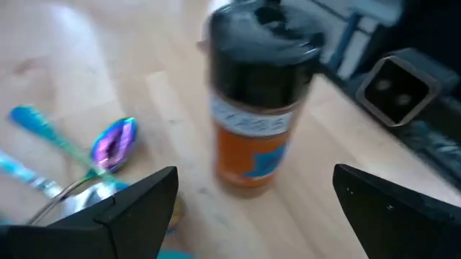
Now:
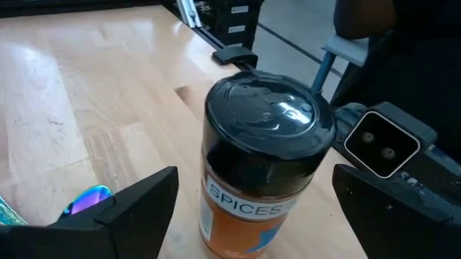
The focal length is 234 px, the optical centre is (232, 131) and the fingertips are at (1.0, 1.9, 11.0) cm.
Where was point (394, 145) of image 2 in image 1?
[410, 91]
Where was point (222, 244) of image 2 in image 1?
[226, 166]
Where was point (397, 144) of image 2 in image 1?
[413, 89]
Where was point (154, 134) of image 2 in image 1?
[175, 82]
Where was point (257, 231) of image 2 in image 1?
[258, 149]
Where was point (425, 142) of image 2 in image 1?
[444, 86]
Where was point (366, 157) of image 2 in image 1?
[381, 105]
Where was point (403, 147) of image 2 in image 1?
[419, 92]
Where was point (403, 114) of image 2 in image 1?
[424, 59]
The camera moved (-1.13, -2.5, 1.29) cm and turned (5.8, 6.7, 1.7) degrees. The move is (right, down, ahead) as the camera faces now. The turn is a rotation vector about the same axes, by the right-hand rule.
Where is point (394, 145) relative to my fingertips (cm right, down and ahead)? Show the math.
In image 1: (410, 91)
Lens distortion: small
Corrected for the turn = (410, 91) rotated by (-5.8, -6.7, -1.7) degrees = (368, 113)
Disparity in y = 113 − 145 = -32 px
Pixels from centre = 113 − 131 = -18 px
Depth = (focal length × move down − pixels from centre × move ahead) / disparity = (234 × (-2.5) − (-18) × 1.29) / (-32) = (-585 − (-23.22)) / (-32) = -561.78 / (-32) = 17.6 cm
Right of the camera = (x − centre x) × depth / focal length = (394 − 232) × 17.6 / 234 = 12.2 cm
Down from the camera = (y − centre y) × depth / focal length = (145 − 131) × 17.6 / 234 = 1.1 cm
Offset = (right, down, depth) − fingertips = (12.2, 1.1, 17.6) − (1.0, 1.9, 11.0) = (11.2, -0.8, 6.6) cm
Would the fingertips close on that exact spot? no
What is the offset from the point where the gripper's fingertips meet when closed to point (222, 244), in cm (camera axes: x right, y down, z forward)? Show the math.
In image 1: (226, 166)
Lens distortion: small
Corrected for the turn = (226, 166) rotated by (-5.8, -6.7, -1.7) degrees = (199, 192)
Disparity in y = 192 − 244 = -52 px
Pixels from centre = 192 − 131 = 61 px
Depth = (focal length × move down − pixels from centre × move ahead) / disparity = (234 × (-2.5) − 61 × 1.29) / (-52) = (-585 − 78.69) / (-52) = -663.69 / (-52) = 12.8 cm
Right of the camera = (x − centre x) × depth / focal length = (222 − 232) × 12.8 / 234 = -0.5 cm
Down from the camera = (y − centre y) × depth / focal length = (244 − 131) × 12.8 / 234 = 6.2 cm
Offset = (right, down, depth) − fingertips = (-0.5, 6.2, 12.8) − (1.0, 1.9, 11.0) = (-1.5, 4.3, 1.8) cm
Would the fingertips close on that exact spot? no
